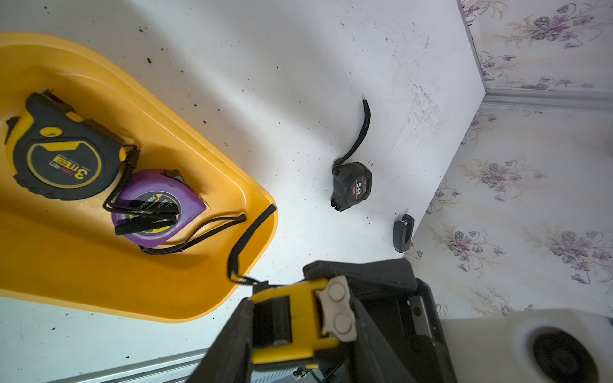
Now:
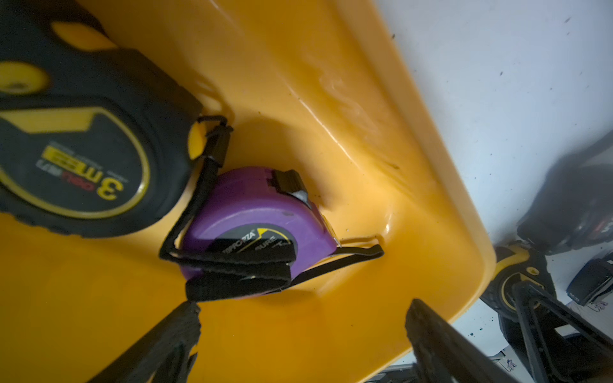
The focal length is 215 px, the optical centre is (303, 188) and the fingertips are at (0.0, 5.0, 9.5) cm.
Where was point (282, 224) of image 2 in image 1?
[169, 192]
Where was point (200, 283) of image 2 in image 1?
[125, 225]
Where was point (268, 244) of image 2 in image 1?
[163, 204]
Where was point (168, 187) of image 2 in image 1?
[108, 173]
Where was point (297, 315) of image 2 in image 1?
[196, 272]
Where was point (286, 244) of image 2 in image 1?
[173, 204]
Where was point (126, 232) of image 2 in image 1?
[85, 196]
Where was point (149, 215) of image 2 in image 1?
[98, 186]
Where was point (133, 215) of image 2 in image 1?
[90, 186]
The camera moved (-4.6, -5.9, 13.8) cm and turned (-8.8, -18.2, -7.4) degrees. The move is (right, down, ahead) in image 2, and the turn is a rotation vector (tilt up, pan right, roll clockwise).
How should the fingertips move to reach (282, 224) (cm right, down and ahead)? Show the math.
In image 1: (169, 192)
Lens distortion: small
Without the rotation = (169, 192) rotated by (8.8, 18.2, 7.4) degrees = (252, 149)
Shift in y = 149 − 224 = -75 px
Pixels from centre = 149 − 188 = -39 px
Depth = (focal length × move down − pixels from centre × move ahead) ÷ shift = (215 × (-5.9) − (-39) × 13.8) ÷ (-75) = (-1268.5 − (-538.2)) ÷ (-75) = -730.3 ÷ (-75) = 9.7 cm
Right of the camera = (x − centre x) × depth ÷ focal length = (282 − 303) × 9.7 ÷ 215 = -0.9 cm
Down from the camera = (y − centre y) × depth ÷ focal length = (224 − 188) × 9.7 ÷ 215 = 1.6 cm
From the fingertips = (right, down, depth) − fingertips = (-0.9, 1.6, 9.7) − (0.0, 5.0, 9.5) = (-0.9, -3.4, 0.2) cm
Between the fingers? no
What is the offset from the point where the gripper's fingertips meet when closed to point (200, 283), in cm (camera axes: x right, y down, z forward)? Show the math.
In image 1: (125, 225)
Lens distortion: small
Without the rotation = (125, 225) rotated by (8.8, 18.2, 7.4) degrees = (219, 173)
Shift in y = 173 − 283 = -110 px
Pixels from centre = 173 − 188 = -15 px
Depth = (focal length × move down − pixels from centre × move ahead) ÷ shift = (215 × (-5.9) − (-15) × 13.8) ÷ (-110) = (-1268.5 − (-207)) ÷ (-110) = -1061.5 ÷ (-110) = 9.7 cm
Right of the camera ≈ -4.6 cm
Down from the camera ≈ 4.0 cm
From the fingertips = (right, down, depth) − fingertips = (-4.6, 4.0, 9.7) − (0.0, 5.0, 9.5) = (-4.6, -1.0, 0.2) cm
Between the fingers? maybe
